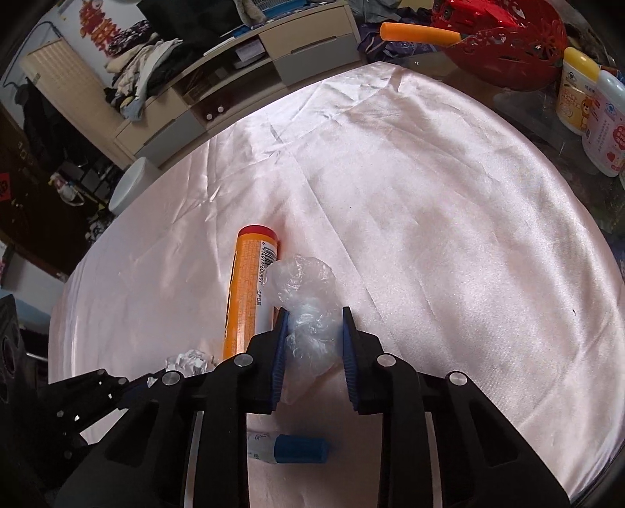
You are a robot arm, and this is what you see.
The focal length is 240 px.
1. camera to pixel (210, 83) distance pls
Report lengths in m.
Around 0.969 m
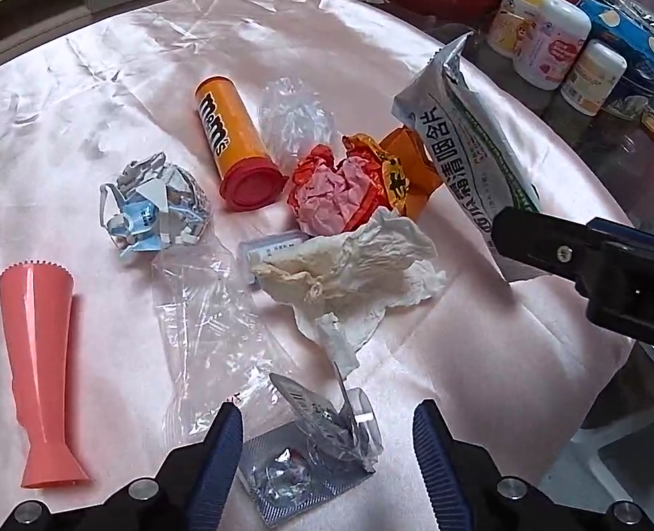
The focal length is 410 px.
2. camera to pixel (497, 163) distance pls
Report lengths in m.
Around 0.162 m
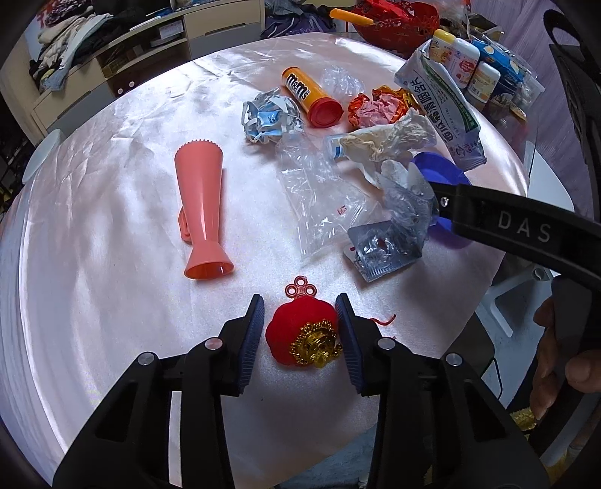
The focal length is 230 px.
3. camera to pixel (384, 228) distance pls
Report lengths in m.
Around 0.133 m
